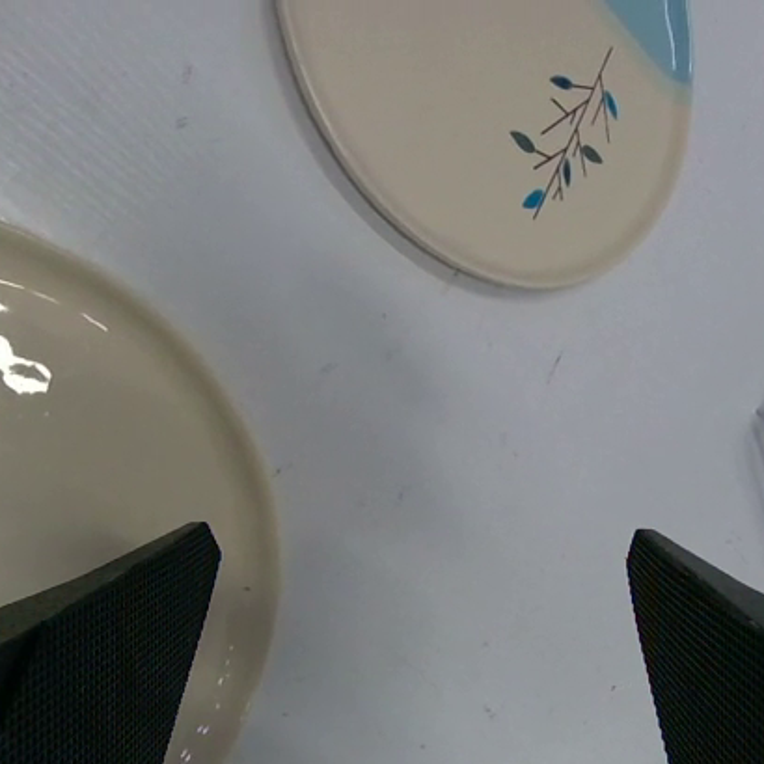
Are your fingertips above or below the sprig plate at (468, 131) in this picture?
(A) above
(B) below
B
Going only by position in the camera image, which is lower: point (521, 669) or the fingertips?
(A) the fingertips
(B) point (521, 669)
B
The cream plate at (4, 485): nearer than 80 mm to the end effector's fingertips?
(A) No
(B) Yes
A
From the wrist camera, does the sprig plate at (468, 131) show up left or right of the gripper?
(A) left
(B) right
B
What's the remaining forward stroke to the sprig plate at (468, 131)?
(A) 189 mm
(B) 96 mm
A
